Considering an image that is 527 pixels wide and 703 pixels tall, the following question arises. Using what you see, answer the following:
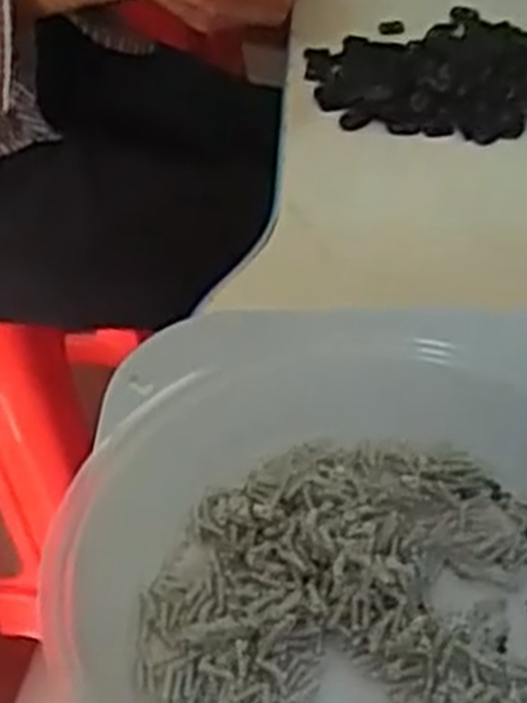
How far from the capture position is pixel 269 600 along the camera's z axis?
341 mm

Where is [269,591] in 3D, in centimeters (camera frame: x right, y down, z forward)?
(0.2, 7.7, 34.4)

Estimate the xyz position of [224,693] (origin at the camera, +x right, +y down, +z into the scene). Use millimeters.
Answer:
(-12, 103, 321)

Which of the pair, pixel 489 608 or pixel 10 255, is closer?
pixel 489 608

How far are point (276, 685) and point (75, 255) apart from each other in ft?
1.64

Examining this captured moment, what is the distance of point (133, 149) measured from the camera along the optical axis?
828 millimetres

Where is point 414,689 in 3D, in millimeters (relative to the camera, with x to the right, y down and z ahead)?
(46, 104, 326)

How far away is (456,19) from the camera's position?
0.79m

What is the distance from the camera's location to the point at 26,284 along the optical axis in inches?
31.88

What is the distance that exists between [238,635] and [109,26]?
713mm

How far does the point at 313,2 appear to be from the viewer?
84.9cm

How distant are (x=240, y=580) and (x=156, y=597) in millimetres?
28

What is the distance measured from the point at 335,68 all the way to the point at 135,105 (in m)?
0.21

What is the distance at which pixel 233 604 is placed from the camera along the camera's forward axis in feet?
1.14

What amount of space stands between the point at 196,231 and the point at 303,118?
0.10 meters

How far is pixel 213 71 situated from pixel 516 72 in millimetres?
325

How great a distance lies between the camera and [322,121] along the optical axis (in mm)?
718

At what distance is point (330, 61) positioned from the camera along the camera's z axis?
0.75 m

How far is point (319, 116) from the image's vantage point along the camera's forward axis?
28.20 inches
